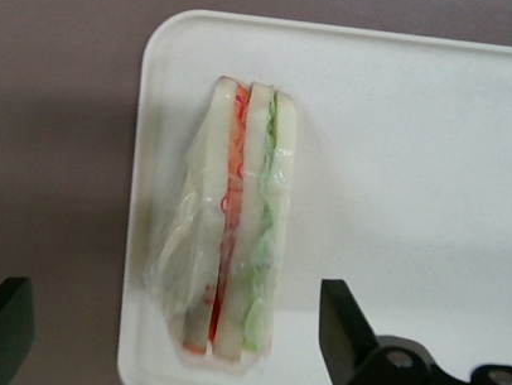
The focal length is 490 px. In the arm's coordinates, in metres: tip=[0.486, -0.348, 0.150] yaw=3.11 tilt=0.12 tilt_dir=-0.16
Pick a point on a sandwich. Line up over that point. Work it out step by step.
Sandwich: at (215, 274)
Where the gripper would land: (214, 199)
Offset right in the picture ≈ 0.001 m
Offset up in the picture ≈ -0.035 m
Picture right, in the arm's axes = (cos(yaw), sin(yaw)) = (cos(3.11), sin(3.11)) = (-1.000, 0.032)
Picture up, in the arm's axes = (-sin(yaw), cos(yaw)) = (-0.032, -1.000)
Move = offset right × picture right + offset up × picture up = 0.001 × (-1.000, 0.032) + (-0.035) × (-0.032, -1.000) = (0.000, 0.035) m
Target = tip + move = (0.486, -0.348) + (0.000, 0.035) = (0.486, -0.313) m
Distance to move = √(0.000² + 0.035²) = 0.035 m
Lined up already (within 0.02 m)? 0.035 ≥ 0.02, so no
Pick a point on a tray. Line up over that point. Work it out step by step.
Tray: at (455, 186)
Where the gripper would land: (214, 199)
Offset right in the picture ≈ 0.138 m
Offset up in the picture ≈ -0.003 m
Picture right, in the arm's axes = (cos(yaw), sin(yaw)) = (cos(3.11), sin(3.11)) = (-1.000, 0.032)
Picture up, in the arm's axes = (-sin(yaw), cos(yaw)) = (-0.032, -1.000)
Move = offset right × picture right + offset up × picture up = 0.138 × (-1.000, 0.032) + (-0.003) × (-0.032, -1.000) = (-0.138, 0.007) m
Target = tip + move = (0.486, -0.348) + (-0.138, 0.007) = (0.348, -0.341) m
Distance to move = √((-0.138)² + 0.007²) = 0.138 m
Lined up already (within 0.02 m)? 0.138 ≥ 0.02, so no
